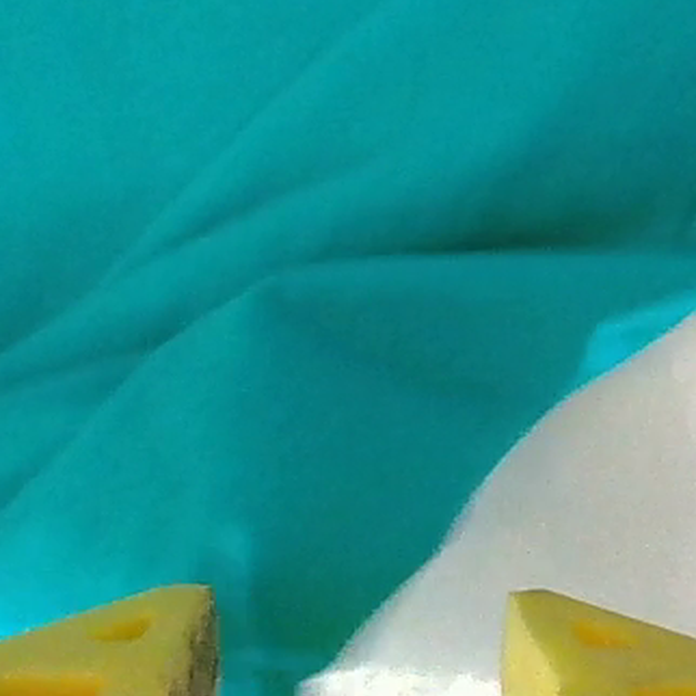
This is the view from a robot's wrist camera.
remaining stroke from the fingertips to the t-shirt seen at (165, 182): 9.6 cm.
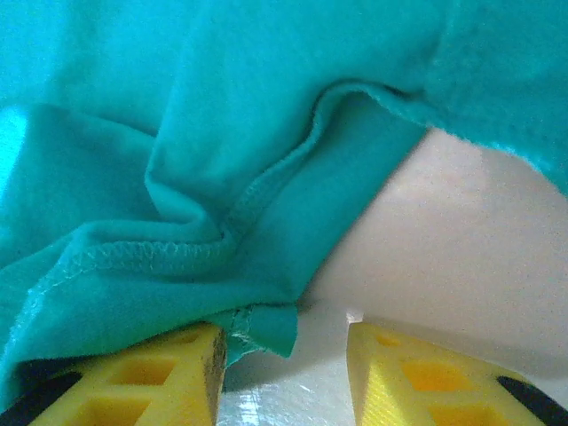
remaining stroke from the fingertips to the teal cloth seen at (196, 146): 1.9 cm.
